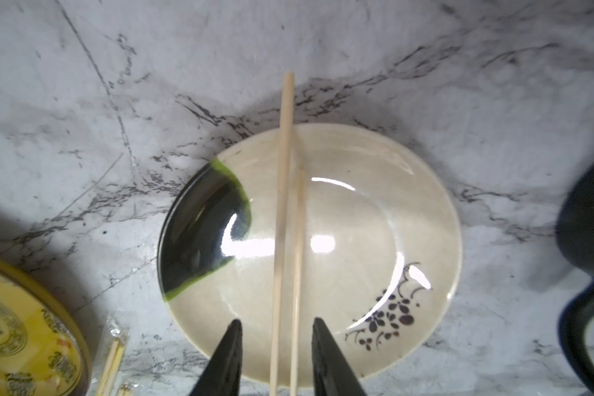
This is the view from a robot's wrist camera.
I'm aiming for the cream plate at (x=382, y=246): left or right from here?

right

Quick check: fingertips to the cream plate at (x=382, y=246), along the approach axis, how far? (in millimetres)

41 millimetres

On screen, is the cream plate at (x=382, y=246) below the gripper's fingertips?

no

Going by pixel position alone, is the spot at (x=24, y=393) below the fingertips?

yes

